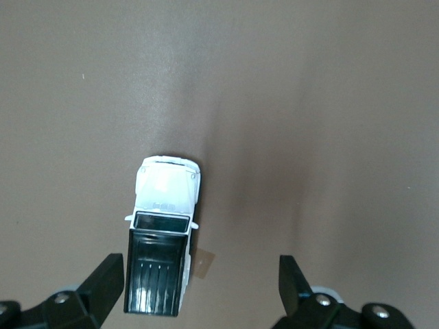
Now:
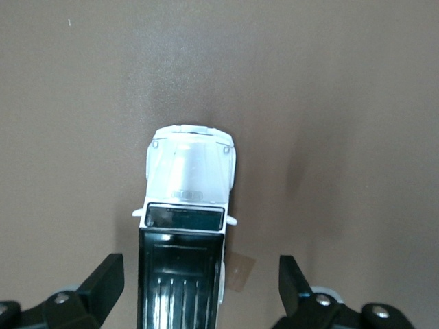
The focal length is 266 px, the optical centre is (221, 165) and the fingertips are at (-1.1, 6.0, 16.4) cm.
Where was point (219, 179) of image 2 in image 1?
[187, 196]
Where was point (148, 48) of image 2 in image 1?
[140, 97]
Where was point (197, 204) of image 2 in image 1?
[171, 213]
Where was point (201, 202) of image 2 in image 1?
[173, 212]
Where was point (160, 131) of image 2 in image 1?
[146, 160]
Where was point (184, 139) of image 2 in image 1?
[163, 168]
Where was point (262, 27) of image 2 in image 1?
[225, 87]
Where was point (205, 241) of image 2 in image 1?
[174, 240]
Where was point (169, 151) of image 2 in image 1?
[153, 176]
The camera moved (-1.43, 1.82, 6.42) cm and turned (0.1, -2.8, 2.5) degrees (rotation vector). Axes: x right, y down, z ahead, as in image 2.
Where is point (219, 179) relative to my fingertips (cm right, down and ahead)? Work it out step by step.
Same point in image 1: (187, 196)
Lens distortion: small
Corrected for the turn = (187, 196) rotated by (-0.1, 2.8, -2.5) degrees = (202, 197)
Shift in y = 197 − 179 = 18 px
Pixels from centre = 197 − 165 = 32 px
Depth = (focal length × move down − pixels from centre × move ahead) / shift = (266 × 1.82 − 32 × 6.42) / 18 = (484.12 − 205.44) / 18 = 278.68 / 18 = 15.5 cm
Right of the camera = (x − centre x) × depth / focal length = (219 − 221) × 15.5 / 266 = -0.1 cm
Down from the camera = (y − centre y) × depth / focal length = (179 − 165) × 15.5 / 266 = 0.8 cm
From the fingertips = (right, down, depth) − fingertips = (-0.1, 0.8, 15.5) − (-1.1, 6.0, 16.4) = (1.0, -5.2, -0.9) cm
Between the fingers? no
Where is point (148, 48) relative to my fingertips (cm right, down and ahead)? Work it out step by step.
Same point in image 1: (140, 97)
Lens distortion: small
Corrected for the turn = (140, 97) rotated by (-0.1, 2.8, -2.5) degrees = (151, 102)
Shift in y = 102 − 48 = 54 px
Pixels from centre = 102 − 165 = -63 px
Depth = (focal length × move down − pixels from centre × move ahead) / shift = (266 × 1.82 − (-63) × 6.42) / 54 = (484.12 − (-404.46)) / 54 = 888.58 / 54 = 16.5 cm
Right of the camera = (x − centre x) × depth / focal length = (148 − 221) × 16.5 / 266 = -4.5 cm
Down from the camera = (y − centre y) × depth / focal length = (48 − 165) × 16.5 / 266 = -7.3 cm
From the fingertips = (right, down, depth) − fingertips = (-4.5, -7.3, 16.5) − (-1.1, 6.0, 16.4) = (-3.4, -13.3, 0.1) cm
Between the fingers? no
